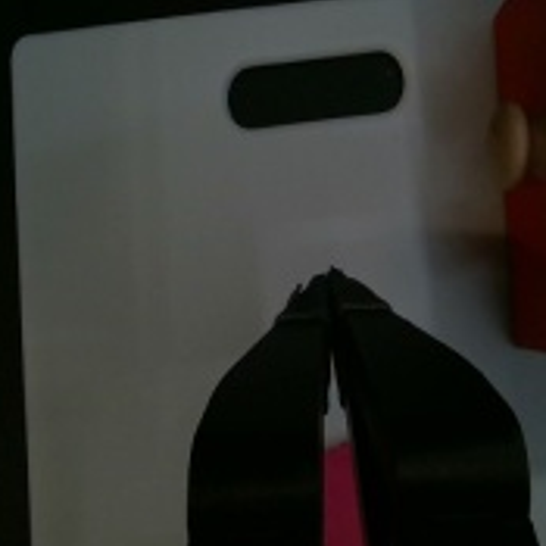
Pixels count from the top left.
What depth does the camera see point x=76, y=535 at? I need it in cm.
21.5
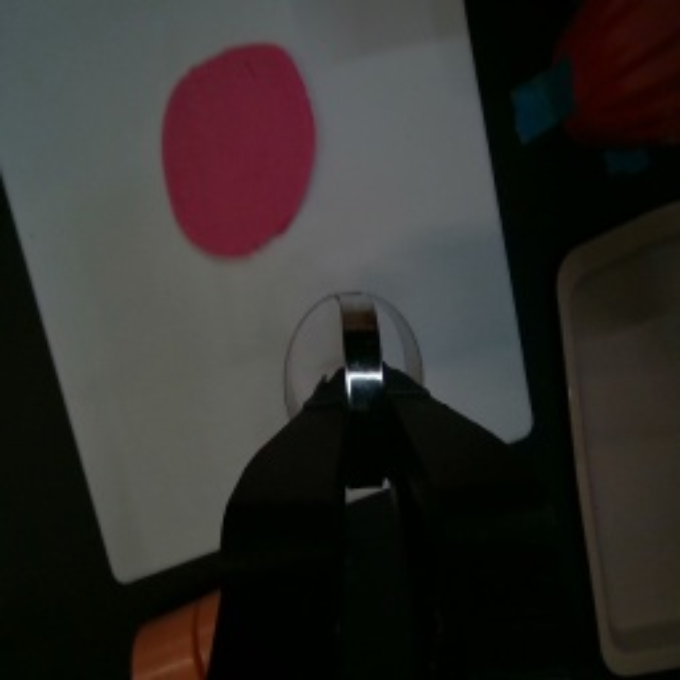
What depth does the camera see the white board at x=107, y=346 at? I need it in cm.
22.6
